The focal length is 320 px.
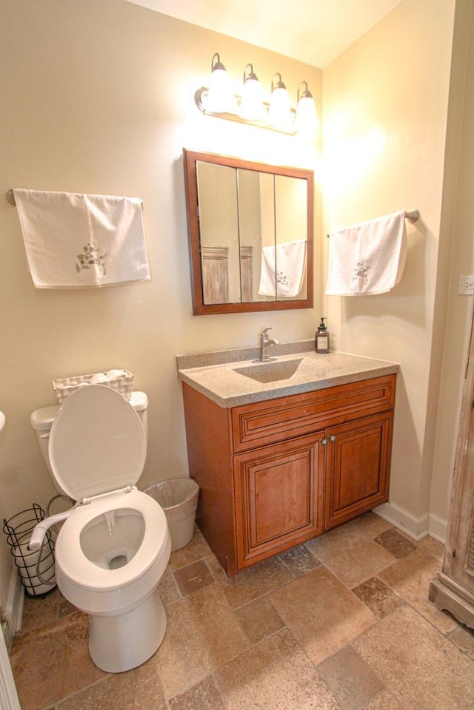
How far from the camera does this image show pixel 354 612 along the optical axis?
126 cm

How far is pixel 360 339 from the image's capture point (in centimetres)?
183

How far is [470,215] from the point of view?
4.39 feet

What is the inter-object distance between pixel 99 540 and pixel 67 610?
370 mm

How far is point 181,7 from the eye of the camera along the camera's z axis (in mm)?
1390

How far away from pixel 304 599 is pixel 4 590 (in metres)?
1.19

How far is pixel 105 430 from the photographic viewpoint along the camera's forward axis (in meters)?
1.31

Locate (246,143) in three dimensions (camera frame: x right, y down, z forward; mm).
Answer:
(49, -1127, 1677)

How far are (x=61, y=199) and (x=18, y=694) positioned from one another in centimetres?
177

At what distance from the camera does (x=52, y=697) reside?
1.02 m

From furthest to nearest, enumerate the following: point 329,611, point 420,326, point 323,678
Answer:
point 420,326 → point 329,611 → point 323,678

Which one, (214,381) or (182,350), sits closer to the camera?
(214,381)

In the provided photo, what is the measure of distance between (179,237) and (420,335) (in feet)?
4.16

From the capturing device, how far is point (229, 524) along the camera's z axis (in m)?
1.33

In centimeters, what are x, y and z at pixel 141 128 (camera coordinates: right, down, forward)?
(-44, -104, 145)

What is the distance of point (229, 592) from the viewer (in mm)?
1373

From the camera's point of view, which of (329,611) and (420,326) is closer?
(329,611)

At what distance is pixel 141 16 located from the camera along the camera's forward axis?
4.56ft

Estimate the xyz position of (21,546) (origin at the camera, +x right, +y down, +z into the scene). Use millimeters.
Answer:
(-928, 825, 1361)

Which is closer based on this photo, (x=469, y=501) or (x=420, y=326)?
(x=469, y=501)

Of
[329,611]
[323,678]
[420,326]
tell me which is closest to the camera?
[323,678]

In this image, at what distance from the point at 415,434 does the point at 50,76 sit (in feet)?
7.46

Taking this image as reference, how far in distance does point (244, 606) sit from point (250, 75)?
2.37 meters
